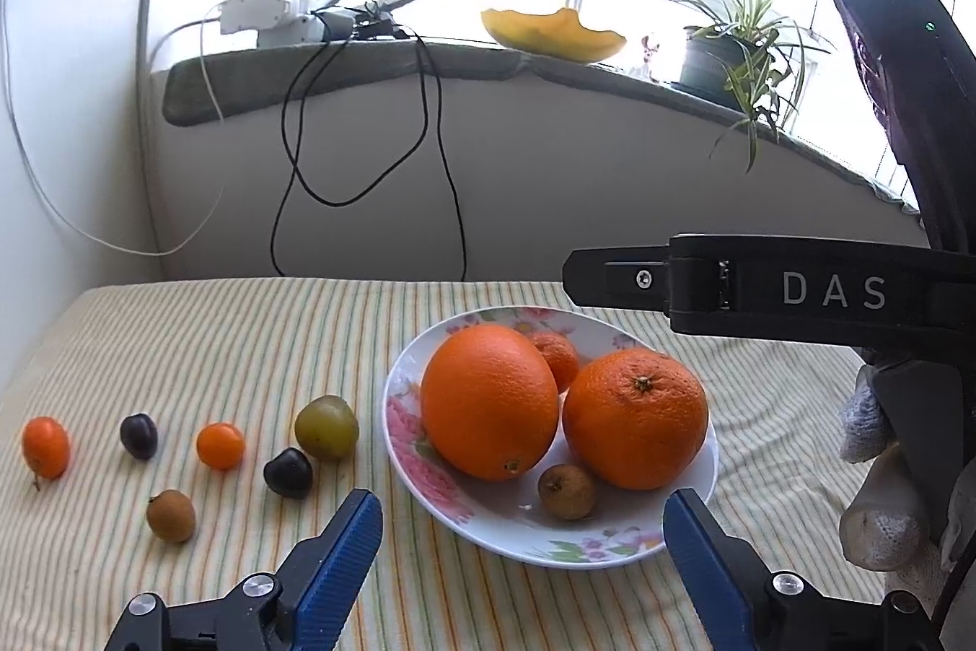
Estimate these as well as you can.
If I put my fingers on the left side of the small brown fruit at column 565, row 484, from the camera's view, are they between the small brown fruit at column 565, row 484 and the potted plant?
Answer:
no
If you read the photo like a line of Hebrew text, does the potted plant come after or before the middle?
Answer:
before
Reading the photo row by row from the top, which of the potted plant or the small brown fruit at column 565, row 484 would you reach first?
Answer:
the potted plant
